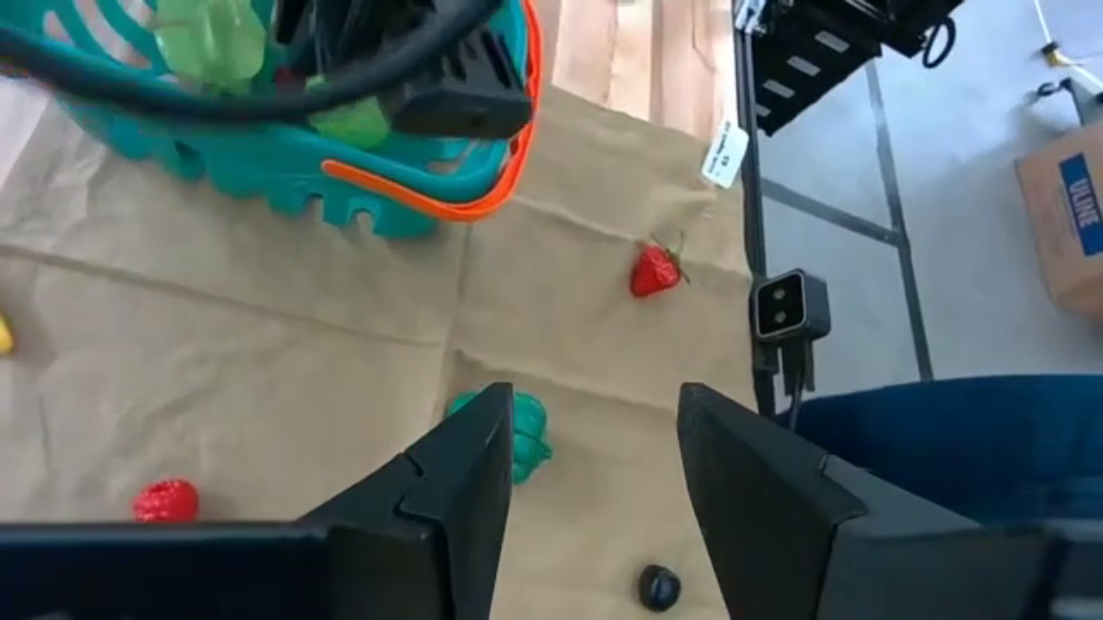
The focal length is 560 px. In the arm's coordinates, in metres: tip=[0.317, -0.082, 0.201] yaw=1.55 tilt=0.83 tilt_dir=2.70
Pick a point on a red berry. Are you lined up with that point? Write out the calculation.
Red berry: at (168, 500)
Where the gripper would land if lowered straight down: (412, 495)
Gap right in the image ~ -0.105 m
Gap up in the image ~ -0.007 m
Image right, in the arm's axes = (cos(yaw), sin(yaw)) = (cos(1.55), sin(1.55)) = (0.021, 1.000)
Image up, in the arm's axes = (-sin(yaw), cos(yaw)) = (-1.000, 0.021)
Move = gap right * image right + gap up * image up = -0.105 * (0.021, 1.000) + (-0.007) * (-1.000, 0.021) = (0.005, -0.105) m
New position = tip + move = (0.317, -0.082) + (0.005, -0.105) = (0.322, -0.187) m
Length of the move = sqrt(0.005**2 + (-0.105)**2) = 0.105 m
Lined up (within 0.02 m)? 0.105 >= 0.02, so no
